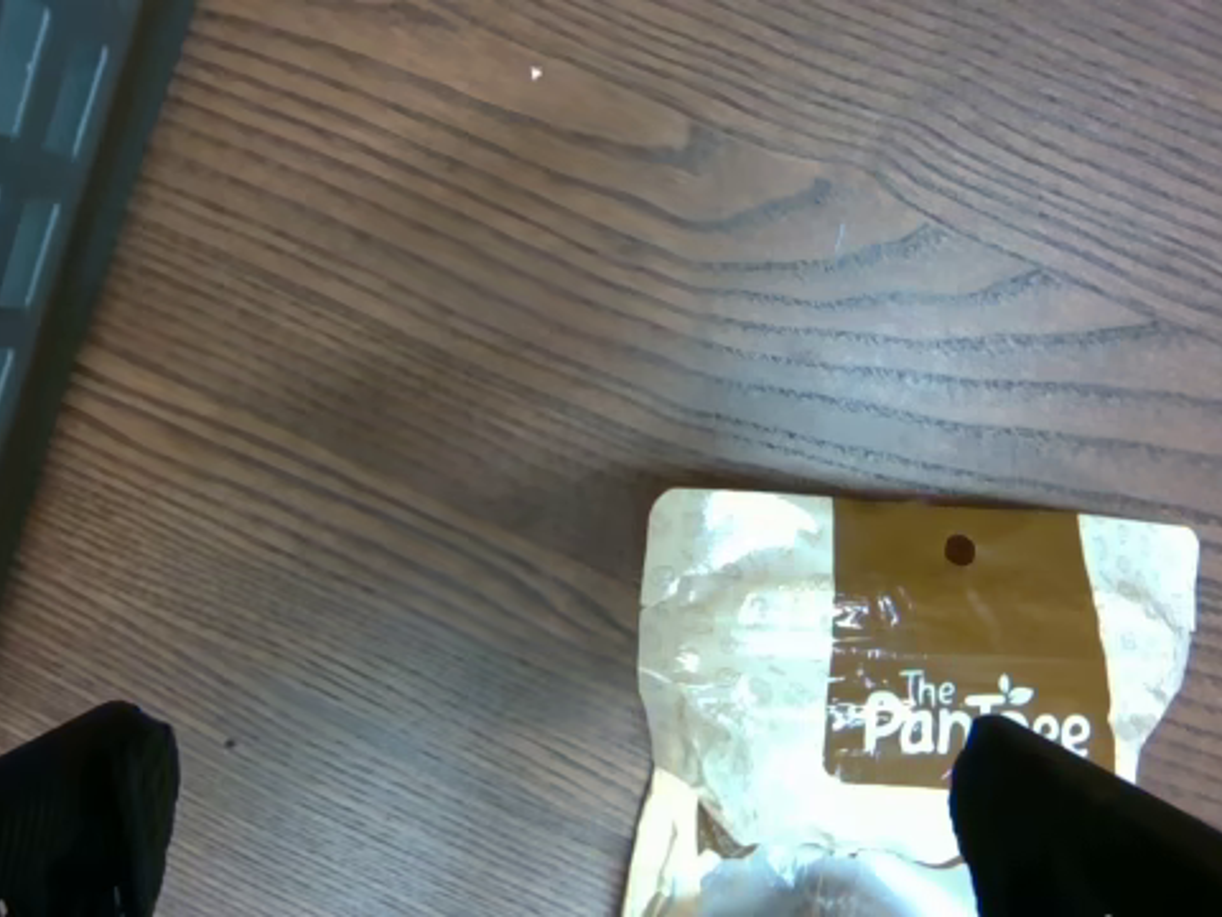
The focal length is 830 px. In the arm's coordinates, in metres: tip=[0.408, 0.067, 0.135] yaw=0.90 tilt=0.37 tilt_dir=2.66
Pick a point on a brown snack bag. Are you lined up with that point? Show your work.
Brown snack bag: pixel (859, 622)
Spot straight below the gripper: (585, 532)
Error right in the image: about 0.064 m
Error up in the image: about -0.012 m
Image right, in the arm's axes = (cos(yaw), sin(yaw)) = (cos(0.90), sin(0.90)) = (0.622, 0.783)
Image up, in the arm's axes = (-sin(yaw), cos(yaw)) = (-0.783, 0.622)
Move = error right * image right + error up * image up = 0.064 * (0.622, 0.783) + (-0.012) * (-0.783, 0.622) = (0.049, 0.043) m
Goal = tip + move = (0.408, 0.067) + (0.049, 0.043) = (0.457, 0.110) m
Distance to move = sqrt(0.049^2 + 0.043^2) = 0.065 m
Lined up (within 0.02 m)? 0.065 >= 0.02, so no
